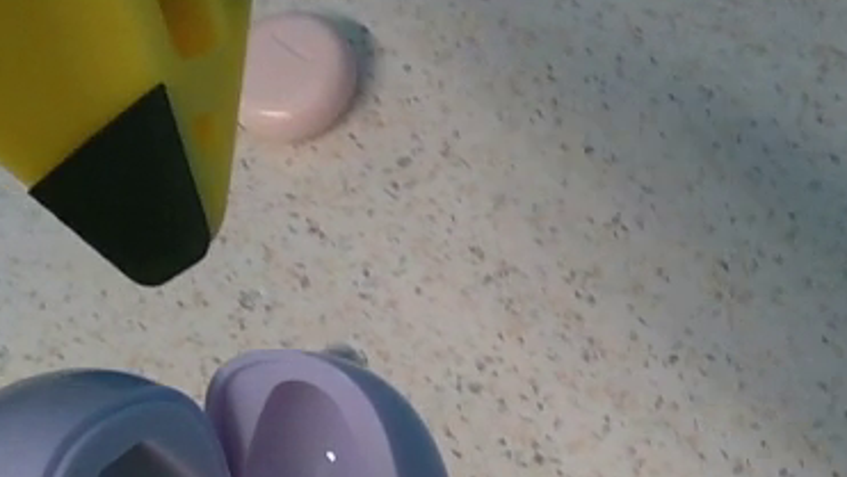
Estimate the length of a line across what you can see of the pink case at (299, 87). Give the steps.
Real size ≈ 4.6 cm
Endpoints: (299, 14), (299, 140)
Apparent size = 140 - 14 = 126 px
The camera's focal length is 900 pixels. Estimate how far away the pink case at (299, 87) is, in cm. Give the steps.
Distance from the camera = focal length · real size / apparent size = 900 · 4.6 / 126 = 32.9 cm
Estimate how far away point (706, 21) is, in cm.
31.0
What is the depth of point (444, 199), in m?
0.302
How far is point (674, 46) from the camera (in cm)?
30.8
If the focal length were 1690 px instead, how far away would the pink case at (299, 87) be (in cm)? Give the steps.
Distance from the camera = focal length · real size / apparent size = 1690 · 4.6 / 126 = 61.7 cm
